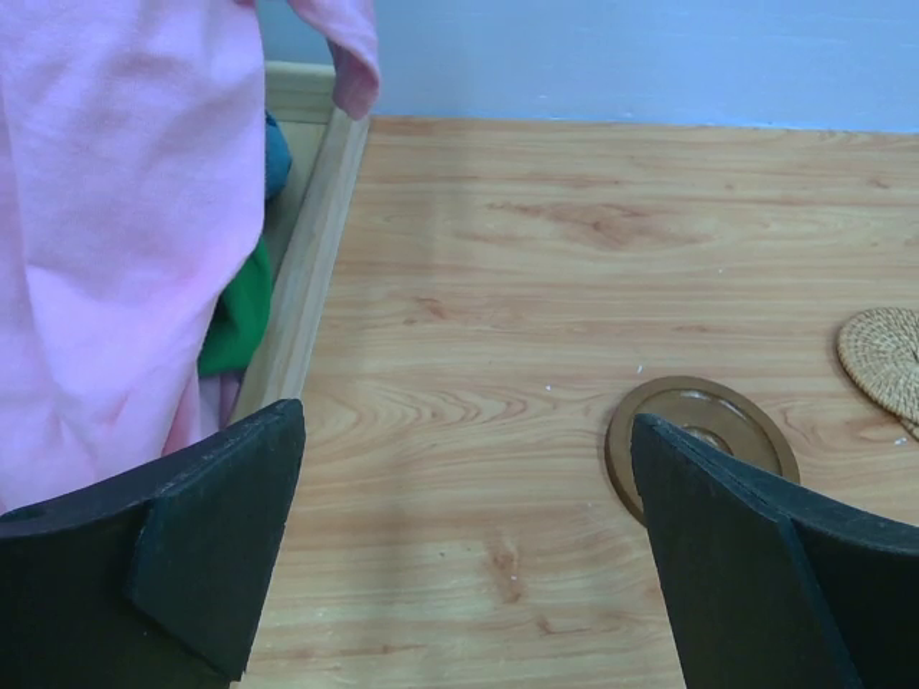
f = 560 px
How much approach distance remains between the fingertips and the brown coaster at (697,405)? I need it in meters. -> 0.118 meters.
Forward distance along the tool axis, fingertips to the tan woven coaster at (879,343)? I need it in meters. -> 0.174 meters.
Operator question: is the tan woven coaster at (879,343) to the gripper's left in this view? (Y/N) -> N.
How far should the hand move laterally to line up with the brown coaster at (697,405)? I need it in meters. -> Right: 0.140 meters.
